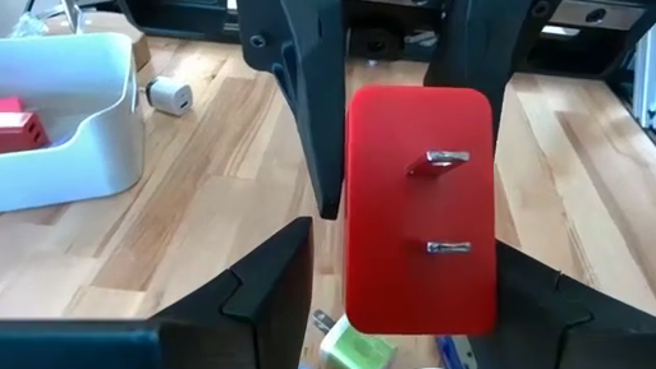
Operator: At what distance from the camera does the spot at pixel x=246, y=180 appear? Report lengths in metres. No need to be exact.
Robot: 0.37 m
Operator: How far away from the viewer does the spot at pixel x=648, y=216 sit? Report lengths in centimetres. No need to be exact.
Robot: 36 cm
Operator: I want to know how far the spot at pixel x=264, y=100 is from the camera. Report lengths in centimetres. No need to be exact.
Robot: 47 cm
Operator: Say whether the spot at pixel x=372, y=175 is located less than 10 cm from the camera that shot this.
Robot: yes
